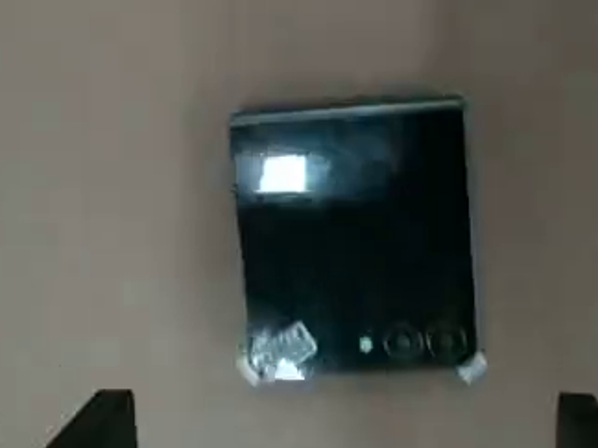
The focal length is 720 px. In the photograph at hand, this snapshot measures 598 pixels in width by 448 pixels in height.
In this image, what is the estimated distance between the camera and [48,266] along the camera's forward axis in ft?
0.80

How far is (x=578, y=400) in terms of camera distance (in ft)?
0.42

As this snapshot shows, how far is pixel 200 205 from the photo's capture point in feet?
0.76

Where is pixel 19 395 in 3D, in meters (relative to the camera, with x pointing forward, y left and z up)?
(0.252, 0.091, -0.056)

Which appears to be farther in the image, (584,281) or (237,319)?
(237,319)

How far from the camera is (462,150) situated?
208 millimetres

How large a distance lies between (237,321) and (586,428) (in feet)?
0.45

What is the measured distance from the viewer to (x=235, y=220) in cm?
23.2

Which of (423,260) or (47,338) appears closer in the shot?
(423,260)

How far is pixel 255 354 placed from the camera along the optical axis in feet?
0.75

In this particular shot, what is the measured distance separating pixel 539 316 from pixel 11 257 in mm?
171

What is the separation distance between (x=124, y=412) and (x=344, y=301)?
9.2cm

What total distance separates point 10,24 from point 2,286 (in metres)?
0.09

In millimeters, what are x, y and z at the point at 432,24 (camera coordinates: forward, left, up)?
(213, -41, 61)

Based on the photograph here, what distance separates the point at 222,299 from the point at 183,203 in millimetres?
33

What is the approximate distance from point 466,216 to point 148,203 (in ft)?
0.33

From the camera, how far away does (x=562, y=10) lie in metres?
0.20

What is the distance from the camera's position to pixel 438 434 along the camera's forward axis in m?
0.23

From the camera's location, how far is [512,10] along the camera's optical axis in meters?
0.21

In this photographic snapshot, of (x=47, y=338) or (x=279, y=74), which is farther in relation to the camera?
(x=47, y=338)

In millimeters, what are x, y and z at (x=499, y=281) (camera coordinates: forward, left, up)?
(221, -63, -18)
